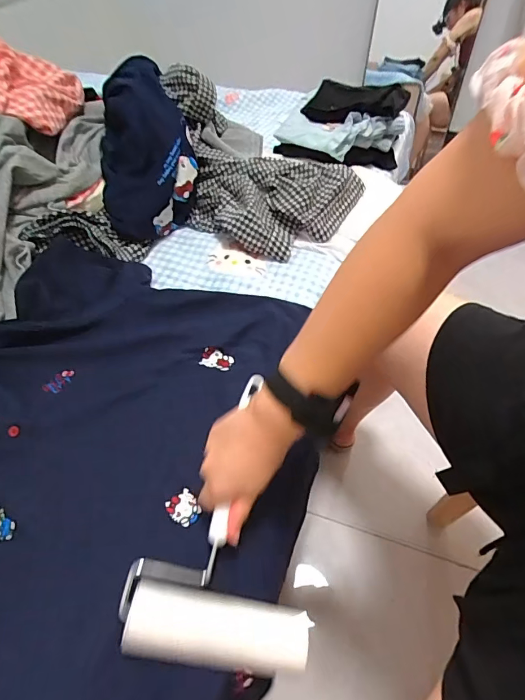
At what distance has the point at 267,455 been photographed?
39.2cm

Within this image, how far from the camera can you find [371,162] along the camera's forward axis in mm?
928

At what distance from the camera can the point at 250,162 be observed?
30.67 inches

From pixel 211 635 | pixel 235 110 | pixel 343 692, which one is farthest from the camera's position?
pixel 235 110

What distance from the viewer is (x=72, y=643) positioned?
0.39m

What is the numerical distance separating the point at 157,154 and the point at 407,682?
1003 millimetres

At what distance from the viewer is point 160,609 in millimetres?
379

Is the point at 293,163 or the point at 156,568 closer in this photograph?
the point at 156,568

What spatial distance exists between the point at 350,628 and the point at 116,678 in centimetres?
56.0

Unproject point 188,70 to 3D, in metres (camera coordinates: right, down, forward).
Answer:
(-0.133, -0.504, 0.762)

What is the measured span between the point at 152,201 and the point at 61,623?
23.40 inches

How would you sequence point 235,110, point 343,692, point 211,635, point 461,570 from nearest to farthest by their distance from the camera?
point 211,635
point 343,692
point 461,570
point 235,110

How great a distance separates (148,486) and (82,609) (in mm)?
128

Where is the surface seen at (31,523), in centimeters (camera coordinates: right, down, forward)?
(-24.9, 18.6, 45.3)

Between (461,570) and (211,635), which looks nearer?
(211,635)

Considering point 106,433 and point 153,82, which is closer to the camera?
point 106,433

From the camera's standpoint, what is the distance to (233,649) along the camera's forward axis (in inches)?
14.73

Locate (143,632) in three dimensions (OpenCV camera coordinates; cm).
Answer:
(-10.4, 24.5, 36.6)

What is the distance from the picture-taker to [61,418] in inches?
20.78

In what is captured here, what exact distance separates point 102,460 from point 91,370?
13.3cm

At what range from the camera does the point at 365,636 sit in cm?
78.5

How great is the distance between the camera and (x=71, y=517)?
46.1 centimetres

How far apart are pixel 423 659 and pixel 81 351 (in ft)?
2.60
